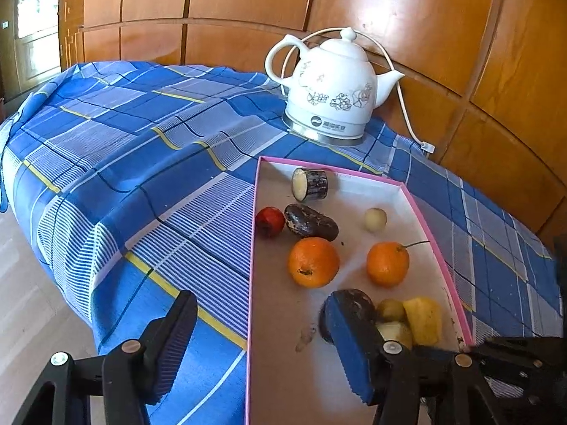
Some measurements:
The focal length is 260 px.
Not the pixel distance, the real one: how far is the small pale fruit @ [423, 312] from the small red fruit @ [270, 220]? Use cm.
Answer: 15.1 cm
Before I do anything, I need to know how wide the small red fruit @ [270, 220] is. Use cm.
Answer: 2.6 cm
Could you estimate how far the small pale fruit @ [423, 312] is from the camera? Use cm.
Answer: 16.7 cm
For the small red fruit @ [270, 220] and the white ceramic electric kettle, whose distance to the camera is larger?
Answer: the white ceramic electric kettle
